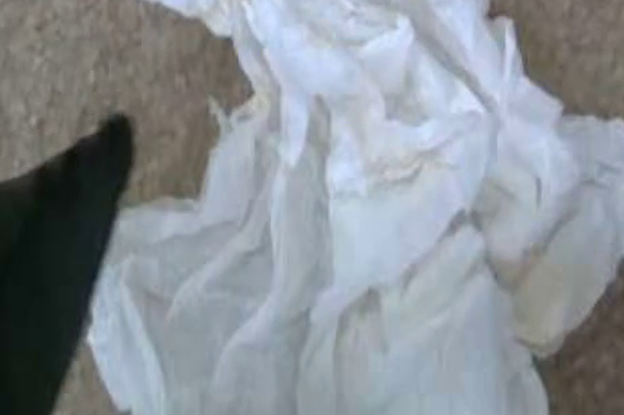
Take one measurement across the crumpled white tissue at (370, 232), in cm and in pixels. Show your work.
Physical size ≈ 9.7 cm
Edges: (152, 202), (618, 268)
Size in pixels = √((618 − 152)² + (268 − 202)²) = 471 px
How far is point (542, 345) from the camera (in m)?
0.123
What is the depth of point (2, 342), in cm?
7.8
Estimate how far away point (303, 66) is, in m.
0.135
